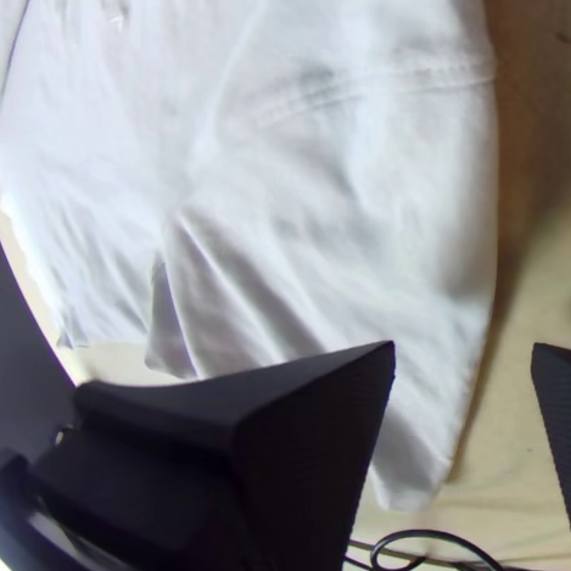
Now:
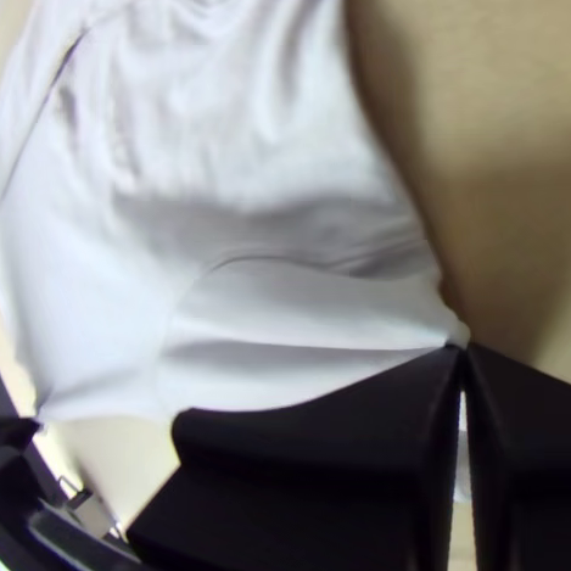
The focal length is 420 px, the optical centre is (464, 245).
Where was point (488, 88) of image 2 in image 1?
out of view
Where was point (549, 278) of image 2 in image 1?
out of view
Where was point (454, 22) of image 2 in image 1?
out of view
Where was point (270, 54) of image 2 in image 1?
out of view
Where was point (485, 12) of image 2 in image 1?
out of view
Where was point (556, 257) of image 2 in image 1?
out of view
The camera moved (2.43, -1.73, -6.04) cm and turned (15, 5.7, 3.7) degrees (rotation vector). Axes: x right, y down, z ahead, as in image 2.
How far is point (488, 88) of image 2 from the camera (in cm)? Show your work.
Match in image 1: out of view, so can't triangulate
Depth by eye ≈ 14.0 cm
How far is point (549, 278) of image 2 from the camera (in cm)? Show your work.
Match in image 1: out of view, so can't triangulate
Depth by eye ≈ 15.3 cm
